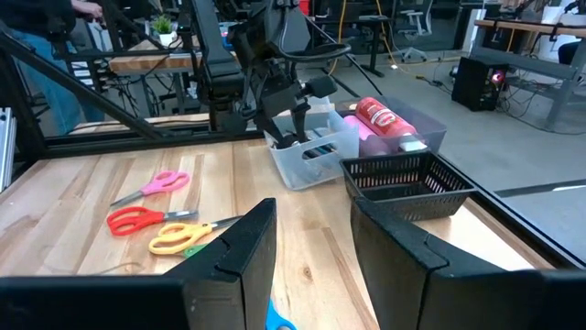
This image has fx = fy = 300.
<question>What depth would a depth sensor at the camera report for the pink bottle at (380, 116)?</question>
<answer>0.53 metres</answer>
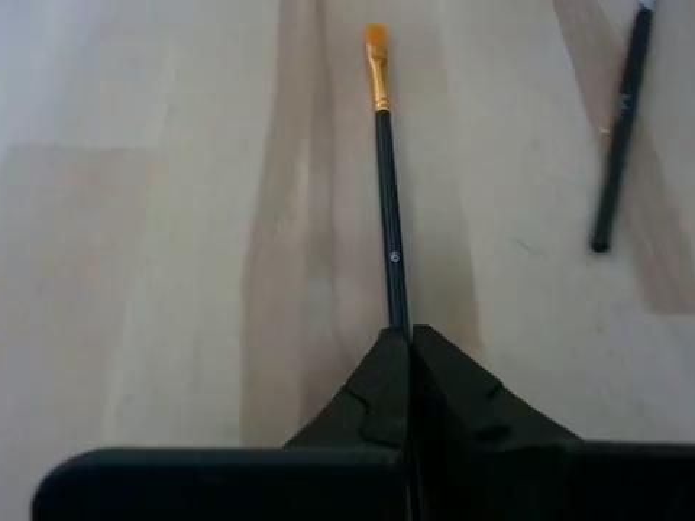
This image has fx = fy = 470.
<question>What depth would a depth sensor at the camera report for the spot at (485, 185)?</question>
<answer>0.13 metres</answer>
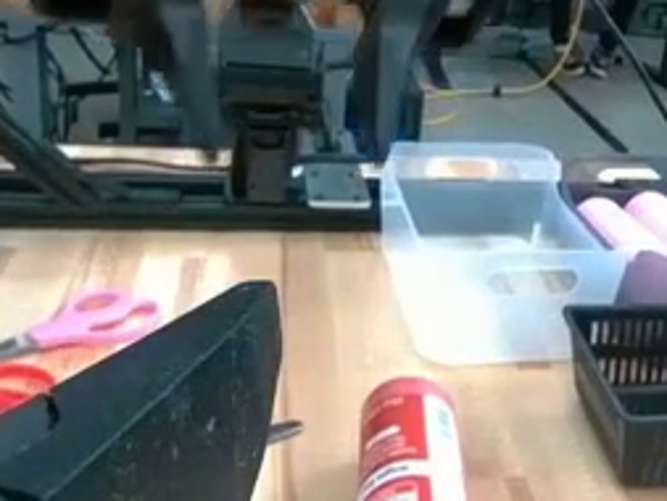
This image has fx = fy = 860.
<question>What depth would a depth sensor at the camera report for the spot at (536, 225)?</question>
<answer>0.69 metres</answer>
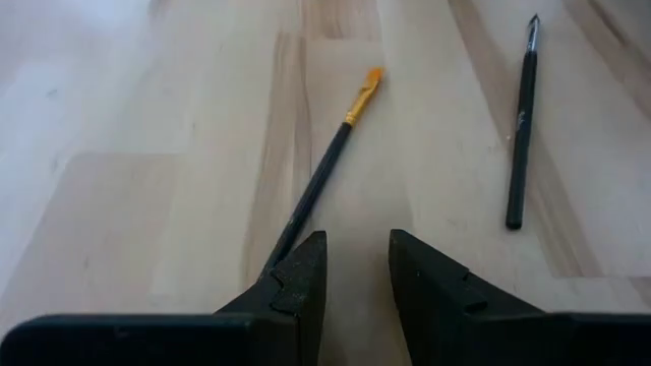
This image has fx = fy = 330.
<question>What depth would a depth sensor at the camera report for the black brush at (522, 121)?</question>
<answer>0.14 metres</answer>
